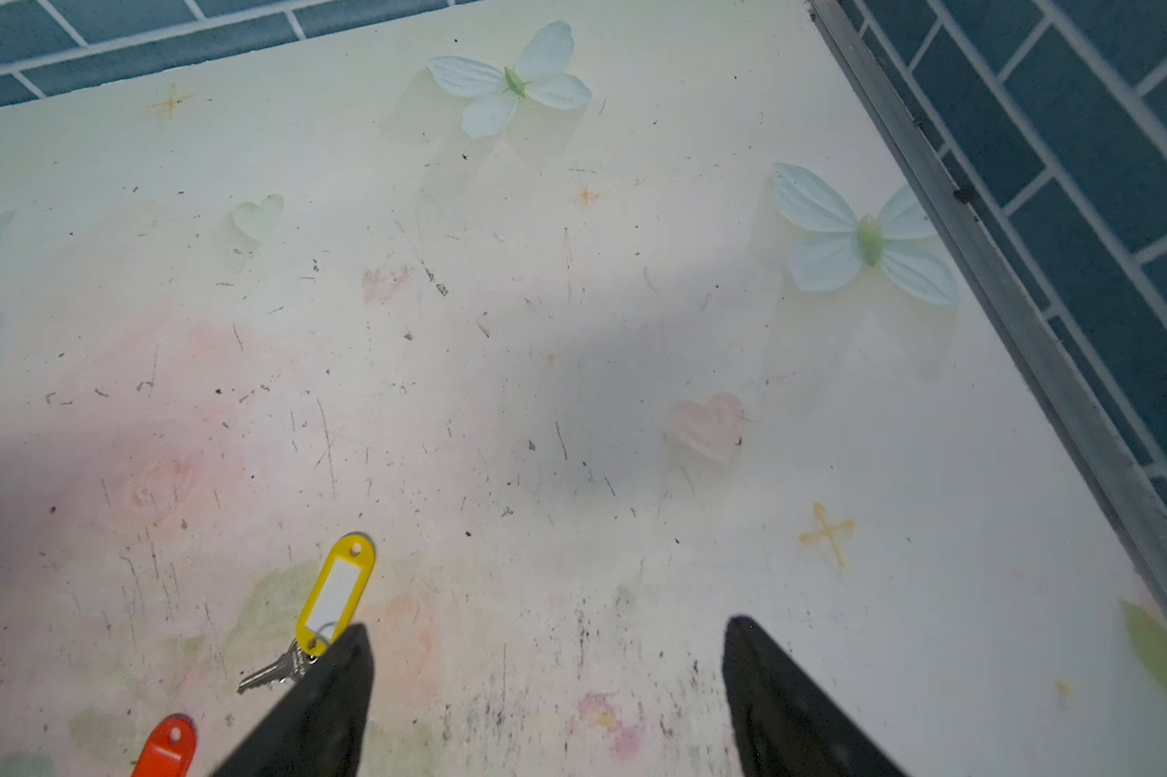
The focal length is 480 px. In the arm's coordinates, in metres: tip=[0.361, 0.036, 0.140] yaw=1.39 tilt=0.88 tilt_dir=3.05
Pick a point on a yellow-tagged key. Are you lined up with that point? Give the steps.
Yellow-tagged key: at (336, 590)
Spot straight below the gripper: (570, 618)
Error right in the image: about -0.108 m
Error up in the image: about 0.012 m
Image right, in the arm's axes = (cos(yaw), sin(yaw)) = (cos(1.39), sin(1.39)) = (0.180, 0.984)
Image up, in the arm's axes = (-sin(yaw), cos(yaw)) = (-0.984, 0.180)
Move = error right * image right + error up * image up = -0.108 * (0.180, 0.984) + 0.012 * (-0.984, 0.180) = (-0.031, -0.104) m
New position = tip + move = (0.361, 0.036) + (-0.031, -0.104) = (0.330, -0.068) m
Length of the move = sqrt((-0.031)^2 + (-0.104)^2) = 0.109 m
Lined up (within 0.02 m)? 0.109 >= 0.02, so no
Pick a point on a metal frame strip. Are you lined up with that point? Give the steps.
Metal frame strip: at (1029, 310)
Spot straight below the gripper: (570, 618)
Error right in the image: about 0.287 m
Error up in the image: about 0.159 m
Image right, in the arm's axes = (cos(yaw), sin(yaw)) = (cos(1.39), sin(1.39)) = (0.180, 0.984)
Image up, in the arm's axes = (-sin(yaw), cos(yaw)) = (-0.984, 0.180)
Move = error right * image right + error up * image up = 0.287 * (0.180, 0.984) + 0.159 * (-0.984, 0.180) = (-0.105, 0.311) m
New position = tip + move = (0.361, 0.036) + (-0.105, 0.311) = (0.256, 0.347) m
Length of the move = sqrt((-0.105)^2 + 0.311^2) = 0.328 m
Lined up (within 0.02 m)? 0.328 >= 0.02, so no
